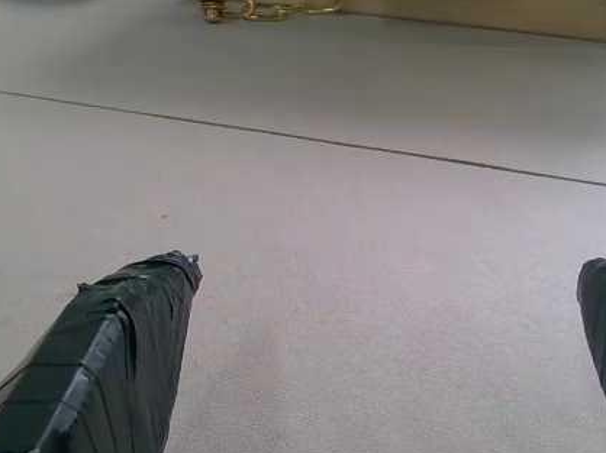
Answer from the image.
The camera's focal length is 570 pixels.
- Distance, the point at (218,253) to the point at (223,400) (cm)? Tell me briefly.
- approx 4.7 centimeters
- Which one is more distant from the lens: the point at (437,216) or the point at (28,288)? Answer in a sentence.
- The point at (437,216) lies farther out.
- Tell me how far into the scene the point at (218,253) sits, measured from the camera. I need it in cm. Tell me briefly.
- About 15.8 centimeters from the camera.
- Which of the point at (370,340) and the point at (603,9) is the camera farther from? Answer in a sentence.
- I think the point at (603,9).
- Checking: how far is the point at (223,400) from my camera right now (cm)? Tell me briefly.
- Close to 12.1 centimeters.
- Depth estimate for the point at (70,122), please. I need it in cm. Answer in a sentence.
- I'd estimate 21.0 centimeters.
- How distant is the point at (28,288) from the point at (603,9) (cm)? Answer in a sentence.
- My estimate is 29.5 centimeters.
